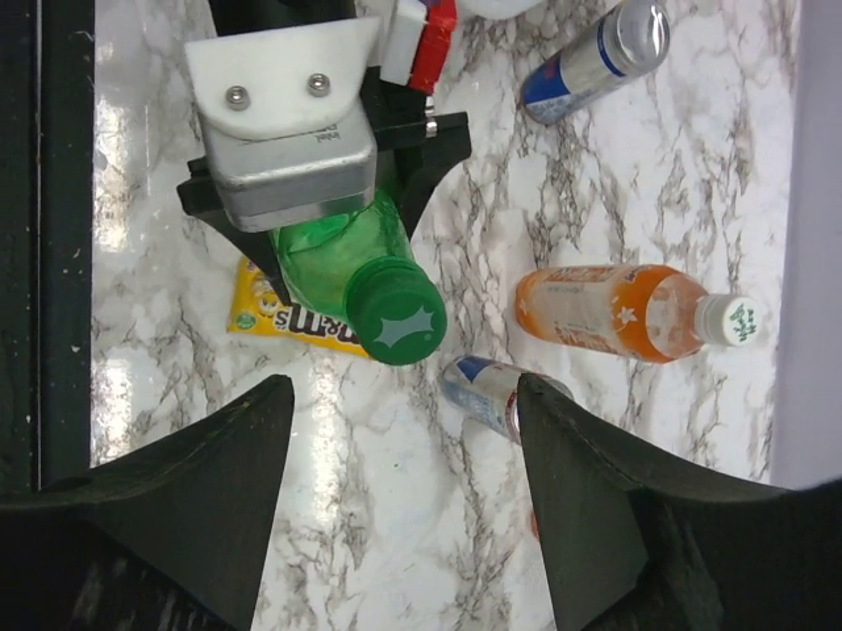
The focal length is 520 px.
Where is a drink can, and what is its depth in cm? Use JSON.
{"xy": [624, 46], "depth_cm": 35.7}
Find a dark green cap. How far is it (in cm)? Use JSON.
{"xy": [396, 312], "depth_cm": 16.0}
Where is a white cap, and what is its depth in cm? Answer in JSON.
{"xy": [726, 318], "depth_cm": 28.3}
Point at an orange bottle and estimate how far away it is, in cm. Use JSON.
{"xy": [645, 312], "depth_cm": 32.3}
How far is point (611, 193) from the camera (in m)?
0.52
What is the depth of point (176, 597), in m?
0.08
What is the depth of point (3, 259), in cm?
36.4
